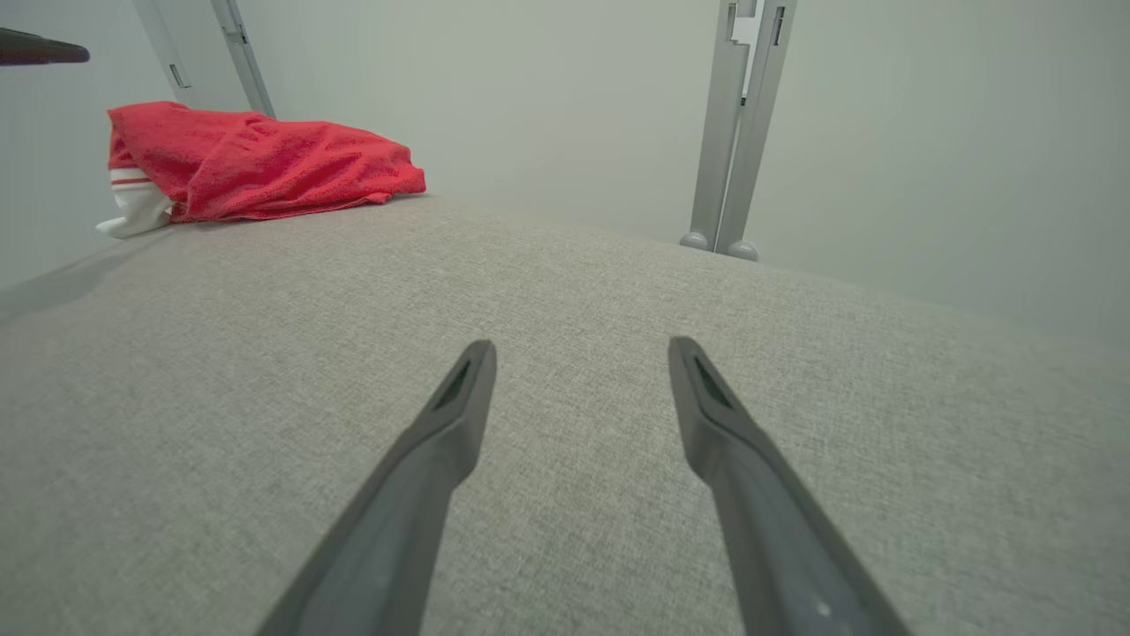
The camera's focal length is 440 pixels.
- the cloth at (237, 164) width, estimated: 9.1 cm
- camera depth of the cloth at (237, 164): 34.1 cm
